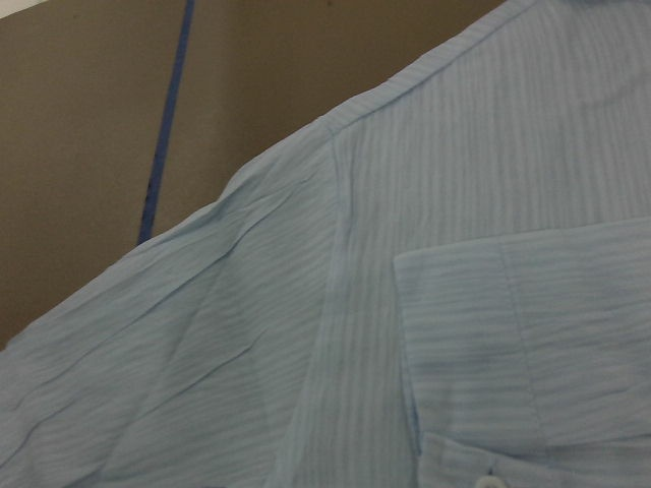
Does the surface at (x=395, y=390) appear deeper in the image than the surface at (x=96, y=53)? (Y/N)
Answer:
N
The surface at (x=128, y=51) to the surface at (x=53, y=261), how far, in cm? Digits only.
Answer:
18
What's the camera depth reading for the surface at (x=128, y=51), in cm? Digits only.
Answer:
38
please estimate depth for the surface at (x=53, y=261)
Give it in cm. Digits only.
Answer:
32
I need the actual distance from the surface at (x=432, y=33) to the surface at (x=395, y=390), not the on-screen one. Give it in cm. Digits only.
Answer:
20
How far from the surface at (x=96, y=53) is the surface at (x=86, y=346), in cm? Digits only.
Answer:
26
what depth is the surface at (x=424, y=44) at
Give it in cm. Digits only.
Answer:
27
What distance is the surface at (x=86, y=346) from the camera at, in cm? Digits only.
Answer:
28
